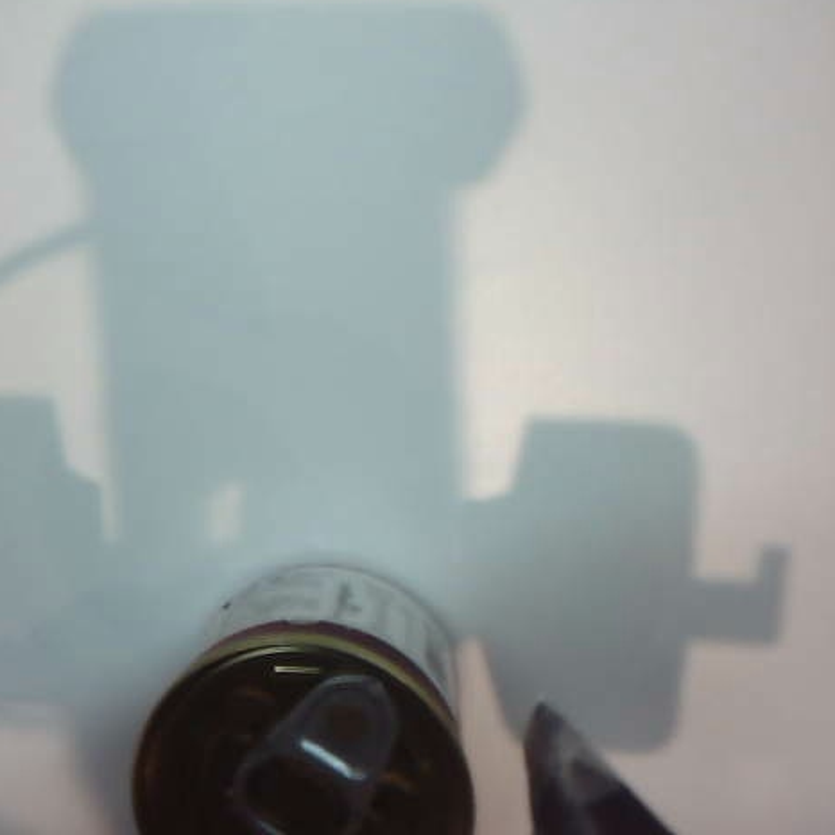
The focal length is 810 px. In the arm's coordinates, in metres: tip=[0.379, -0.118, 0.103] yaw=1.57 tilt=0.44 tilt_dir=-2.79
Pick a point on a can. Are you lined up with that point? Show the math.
Can: at (353, 699)
Going straight down, the gripper lands at: (286, 647)
Gap right in the picture ≈ 0.010 m
Gap up in the picture ≈ -0.006 m
Picture right, in the arm's axes = (cos(yaw), sin(yaw)) = (cos(1.57), sin(1.57)) = (0.001, 1.000)
Picture up, in the arm's axes = (-sin(yaw), cos(yaw)) = (-1.000, 0.001)
Move = gap right * picture right + gap up * picture up = 0.010 * (0.001, 1.000) + (-0.006) * (-1.000, 0.001) = (0.006, 0.010) m
New position = tip + move = (0.379, -0.118) + (0.006, 0.010) = (0.385, -0.108) m
Distance to move = sqrt(0.006^2 + 0.010^2) = 0.012 m
Lined up (within 0.02 m)? 0.012 < 0.02, so yes
